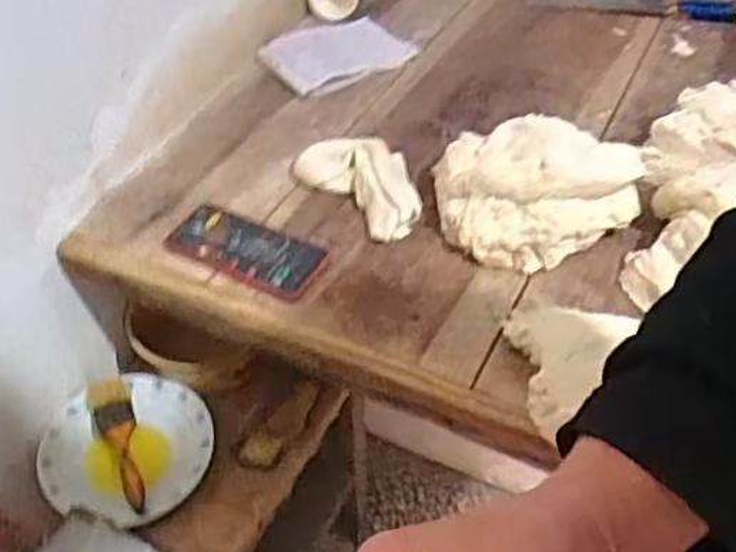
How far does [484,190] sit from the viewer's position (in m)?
0.841

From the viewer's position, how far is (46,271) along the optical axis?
0.896 metres

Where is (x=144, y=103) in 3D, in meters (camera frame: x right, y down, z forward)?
(-0.267, -0.207, 0.956)

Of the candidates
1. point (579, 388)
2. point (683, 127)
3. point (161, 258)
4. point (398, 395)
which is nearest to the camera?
point (579, 388)

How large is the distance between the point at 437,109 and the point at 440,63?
104 mm

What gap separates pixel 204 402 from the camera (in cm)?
98.0

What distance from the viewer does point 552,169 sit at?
83.4 centimetres

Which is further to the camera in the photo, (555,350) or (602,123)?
(602,123)

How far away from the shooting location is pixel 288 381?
1027 mm

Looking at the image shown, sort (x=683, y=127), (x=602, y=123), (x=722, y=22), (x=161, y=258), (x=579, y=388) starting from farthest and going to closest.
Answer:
(x=722, y=22) > (x=602, y=123) > (x=683, y=127) > (x=161, y=258) > (x=579, y=388)

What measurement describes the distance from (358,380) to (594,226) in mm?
287

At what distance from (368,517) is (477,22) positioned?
2.769 feet

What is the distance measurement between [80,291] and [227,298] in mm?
228

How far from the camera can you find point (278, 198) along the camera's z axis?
0.918 metres

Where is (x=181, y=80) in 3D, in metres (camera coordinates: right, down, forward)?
(-0.227, -0.238, 0.977)

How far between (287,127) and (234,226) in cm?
20.3

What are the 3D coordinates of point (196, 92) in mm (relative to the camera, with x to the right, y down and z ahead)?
(-215, -230, 1004)

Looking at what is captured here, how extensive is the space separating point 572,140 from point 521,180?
76 millimetres

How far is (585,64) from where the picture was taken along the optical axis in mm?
1144

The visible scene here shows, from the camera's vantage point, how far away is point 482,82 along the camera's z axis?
3.624 ft

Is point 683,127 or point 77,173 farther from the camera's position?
point 683,127

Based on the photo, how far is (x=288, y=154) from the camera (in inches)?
38.92

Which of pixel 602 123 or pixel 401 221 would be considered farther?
pixel 602 123
